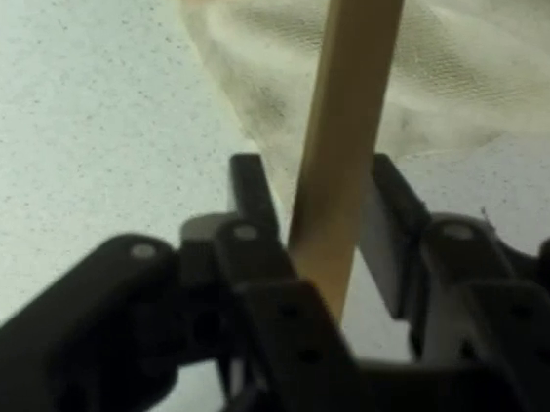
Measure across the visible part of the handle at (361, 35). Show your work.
True size ~ 1.5 cm
Opposite edges: (326, 29), (395, 41)
Apparent size = sqrt((395 - 326)**2 + (41 - 29)**2) = 70 px
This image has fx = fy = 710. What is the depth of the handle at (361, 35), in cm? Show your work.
Depth = focal length * true size / apparent size = 710 * 1.5 / 70 = 15.2 cm
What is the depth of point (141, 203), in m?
0.40
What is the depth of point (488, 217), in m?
0.39
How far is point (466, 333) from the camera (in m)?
0.10
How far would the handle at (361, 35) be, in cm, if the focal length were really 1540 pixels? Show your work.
Depth = focal length * true size / apparent size = 1540 * 1.5 / 70 = 33.0 cm
